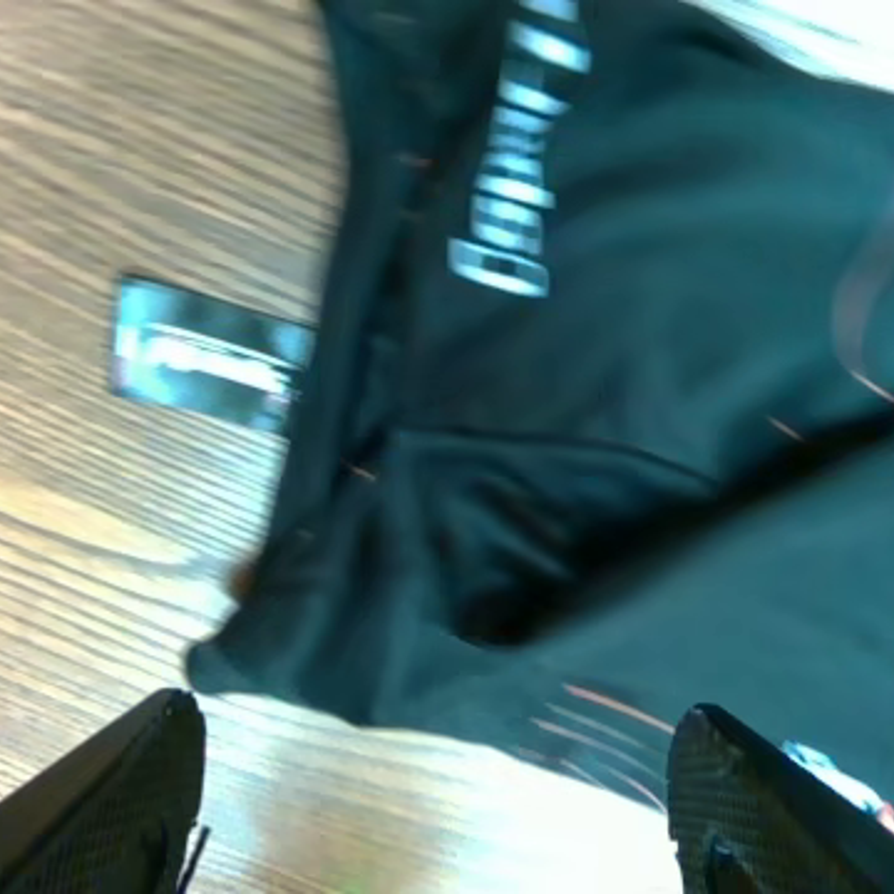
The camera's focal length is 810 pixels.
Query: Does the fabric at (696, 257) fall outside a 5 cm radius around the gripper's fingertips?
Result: Yes
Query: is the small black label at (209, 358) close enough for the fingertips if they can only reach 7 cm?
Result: No
